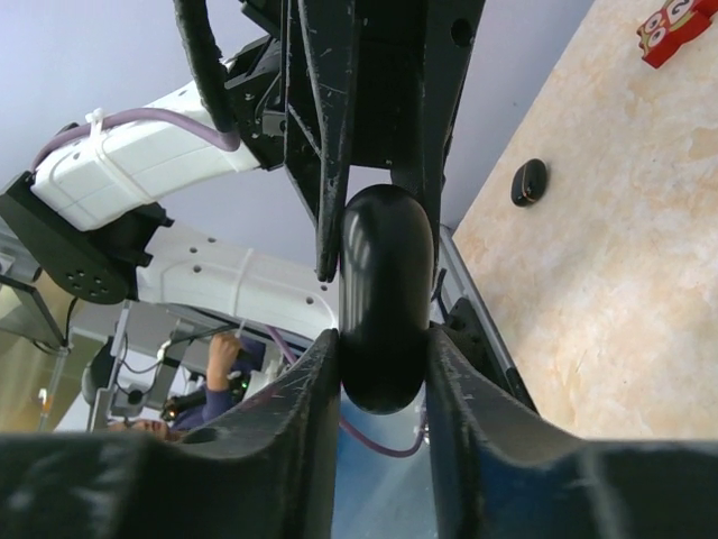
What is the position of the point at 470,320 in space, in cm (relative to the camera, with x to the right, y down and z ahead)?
(12.9, 5.9, 54.9)

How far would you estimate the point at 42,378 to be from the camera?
12.237ft

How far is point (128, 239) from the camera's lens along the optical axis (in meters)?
0.425

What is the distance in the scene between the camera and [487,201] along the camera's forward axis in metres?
0.652

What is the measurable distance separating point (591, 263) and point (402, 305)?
33.9 centimetres

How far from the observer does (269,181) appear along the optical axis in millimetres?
727

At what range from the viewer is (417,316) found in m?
0.129

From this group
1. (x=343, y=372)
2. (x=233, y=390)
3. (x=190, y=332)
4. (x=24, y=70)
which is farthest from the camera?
(x=233, y=390)

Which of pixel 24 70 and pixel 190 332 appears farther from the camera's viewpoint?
pixel 190 332

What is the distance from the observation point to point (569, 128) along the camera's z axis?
524 mm

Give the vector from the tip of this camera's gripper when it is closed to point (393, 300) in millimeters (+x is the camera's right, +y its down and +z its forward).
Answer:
(0, -14, -24)

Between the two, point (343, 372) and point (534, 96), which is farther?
point (534, 96)

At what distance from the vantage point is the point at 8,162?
71.8 cm

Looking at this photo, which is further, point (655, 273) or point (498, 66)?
point (498, 66)

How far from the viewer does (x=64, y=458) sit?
34mm

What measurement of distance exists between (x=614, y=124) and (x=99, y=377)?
2.339 feet

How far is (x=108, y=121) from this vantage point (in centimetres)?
36.0

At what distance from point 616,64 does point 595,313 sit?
0.916ft

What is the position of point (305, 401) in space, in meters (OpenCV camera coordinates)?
(-0.010, 0.024, 0.091)

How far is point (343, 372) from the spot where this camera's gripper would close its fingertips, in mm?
20

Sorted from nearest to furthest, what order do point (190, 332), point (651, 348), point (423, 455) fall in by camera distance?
1. point (651, 348)
2. point (423, 455)
3. point (190, 332)

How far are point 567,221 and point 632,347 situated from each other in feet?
0.545

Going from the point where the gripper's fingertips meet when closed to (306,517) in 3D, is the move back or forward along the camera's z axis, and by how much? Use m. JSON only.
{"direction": "back", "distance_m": 0.075}

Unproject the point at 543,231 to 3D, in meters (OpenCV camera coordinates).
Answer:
(0.194, -0.039, 0.494)

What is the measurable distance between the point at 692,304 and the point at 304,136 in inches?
10.70

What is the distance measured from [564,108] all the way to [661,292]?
304 mm

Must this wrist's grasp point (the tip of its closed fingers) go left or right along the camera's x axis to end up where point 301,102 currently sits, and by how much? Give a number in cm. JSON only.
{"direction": "left", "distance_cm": 3.0}
